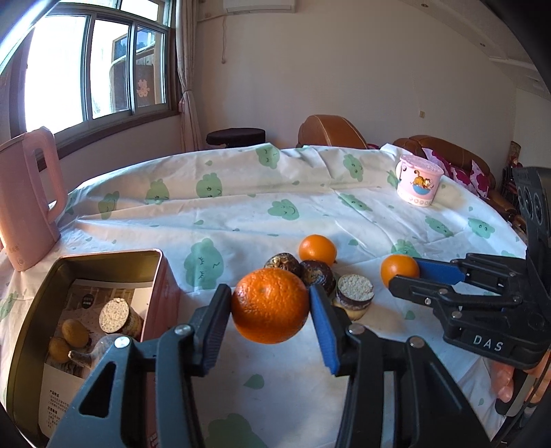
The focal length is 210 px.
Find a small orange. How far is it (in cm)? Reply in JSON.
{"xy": [270, 304], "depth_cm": 10.3}
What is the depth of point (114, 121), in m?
1.034
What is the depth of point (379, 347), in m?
0.063
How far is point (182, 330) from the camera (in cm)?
7.4
